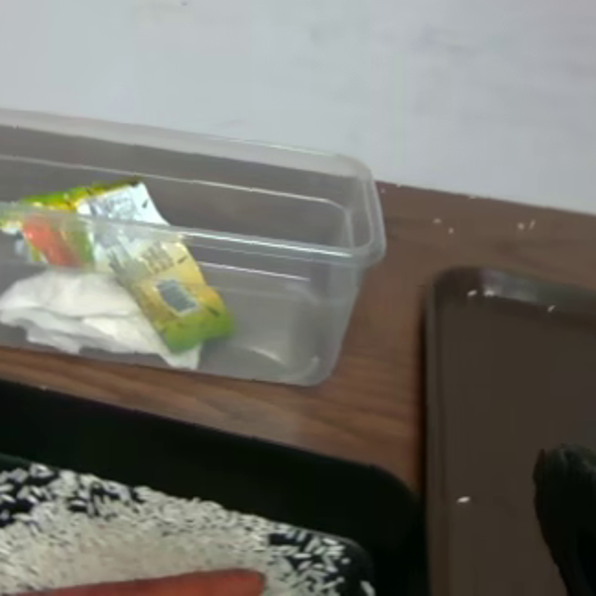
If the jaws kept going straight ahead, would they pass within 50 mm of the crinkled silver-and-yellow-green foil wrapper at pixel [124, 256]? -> no
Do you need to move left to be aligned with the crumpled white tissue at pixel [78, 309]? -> yes
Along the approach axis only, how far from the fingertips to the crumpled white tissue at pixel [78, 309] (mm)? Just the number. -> 215
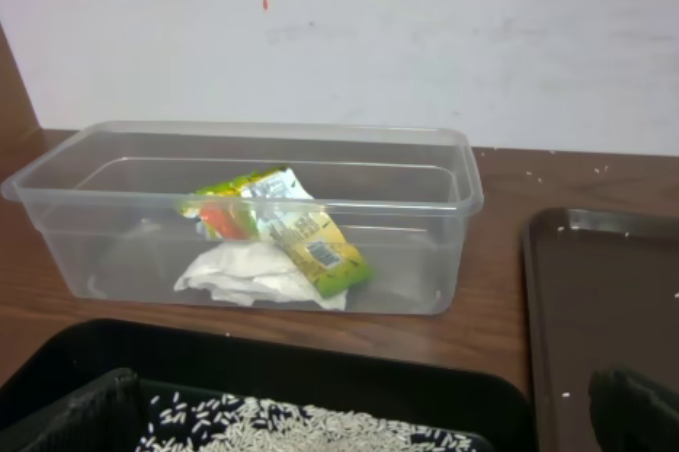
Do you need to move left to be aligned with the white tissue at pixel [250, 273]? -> yes
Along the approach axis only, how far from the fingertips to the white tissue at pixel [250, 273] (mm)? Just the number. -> 213
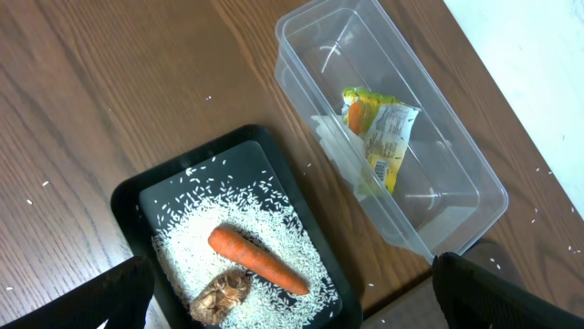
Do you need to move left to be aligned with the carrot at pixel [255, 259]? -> yes
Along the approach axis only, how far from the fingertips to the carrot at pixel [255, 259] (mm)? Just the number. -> 185
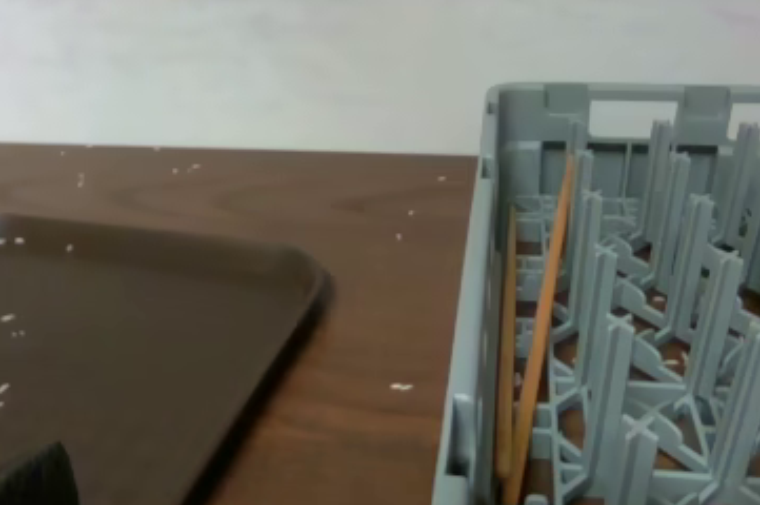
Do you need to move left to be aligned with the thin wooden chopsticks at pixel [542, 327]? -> no
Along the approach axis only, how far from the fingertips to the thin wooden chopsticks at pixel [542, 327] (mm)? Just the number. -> 223
